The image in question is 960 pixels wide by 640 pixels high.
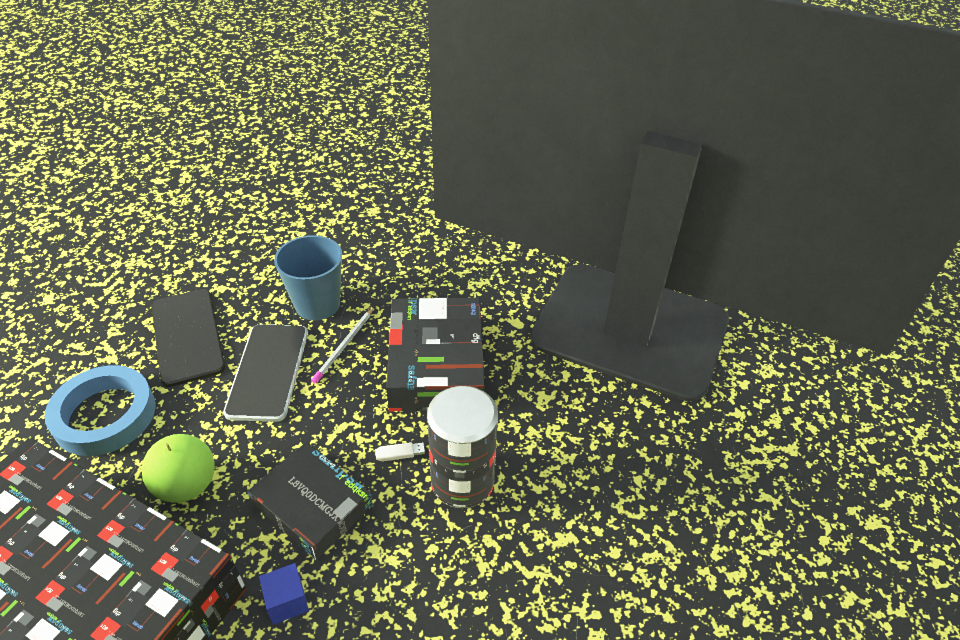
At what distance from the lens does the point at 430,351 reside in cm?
84.4

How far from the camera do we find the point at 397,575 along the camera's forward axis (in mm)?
702

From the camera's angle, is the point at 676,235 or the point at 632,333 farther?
the point at 632,333

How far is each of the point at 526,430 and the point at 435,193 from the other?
31.3 cm

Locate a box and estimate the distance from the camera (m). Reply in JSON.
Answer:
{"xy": [311, 499], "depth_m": 0.728}

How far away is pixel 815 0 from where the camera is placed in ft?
5.436

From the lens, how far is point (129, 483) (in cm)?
76.7

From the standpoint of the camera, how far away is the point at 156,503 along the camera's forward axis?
2.464 feet

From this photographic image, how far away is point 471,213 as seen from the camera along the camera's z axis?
2.993 ft

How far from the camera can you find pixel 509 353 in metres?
0.902

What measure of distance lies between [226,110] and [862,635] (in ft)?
3.901

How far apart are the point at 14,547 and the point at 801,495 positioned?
0.748 m

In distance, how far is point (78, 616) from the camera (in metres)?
0.600

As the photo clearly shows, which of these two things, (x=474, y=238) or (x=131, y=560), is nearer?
(x=131, y=560)

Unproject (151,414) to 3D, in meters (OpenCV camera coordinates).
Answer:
(-0.364, 0.105, 0.822)

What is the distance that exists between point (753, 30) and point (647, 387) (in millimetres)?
401

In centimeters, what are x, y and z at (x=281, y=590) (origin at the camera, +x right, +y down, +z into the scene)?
(-17.6, 24.0, 65.7)

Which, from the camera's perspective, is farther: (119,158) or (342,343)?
(119,158)
